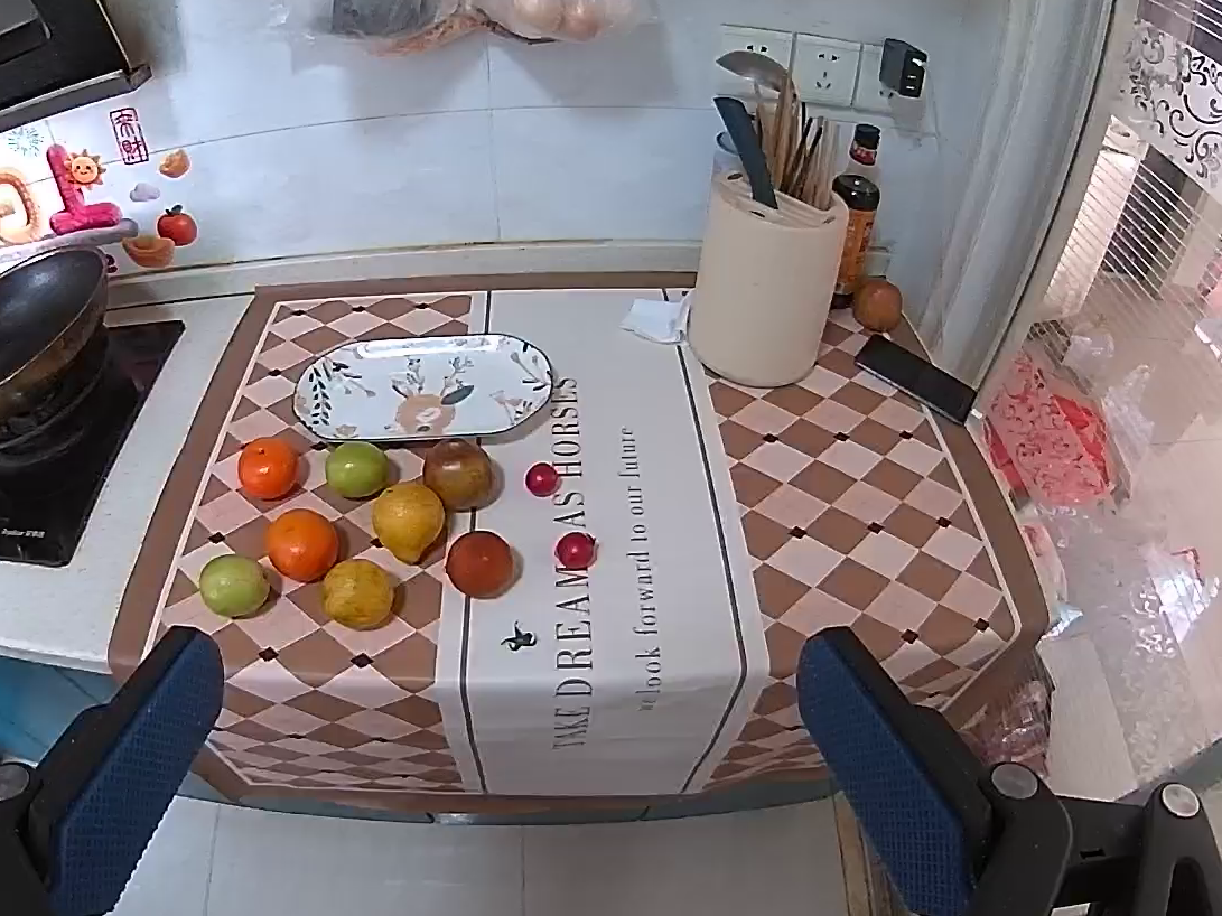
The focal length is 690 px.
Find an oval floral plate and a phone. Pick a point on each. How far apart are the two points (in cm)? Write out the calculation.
Oval floral plate: at (442, 383), depth ≈ 74.9 cm
Phone: at (878, 357), depth ≈ 74.4 cm
Offset in the image plane ≈ 51.7 cm
Depth offset = 74.9 − 74.4 = 0.5 cm
Straight-line distance = √(offset in the image plane² + depth offset²) = √(51.7² + 0.5²) = 51.7 cm
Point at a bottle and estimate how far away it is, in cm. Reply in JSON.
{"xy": [852, 186], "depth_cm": 70.8}
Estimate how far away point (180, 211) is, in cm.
82.9
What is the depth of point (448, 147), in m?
0.780
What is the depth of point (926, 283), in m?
0.883
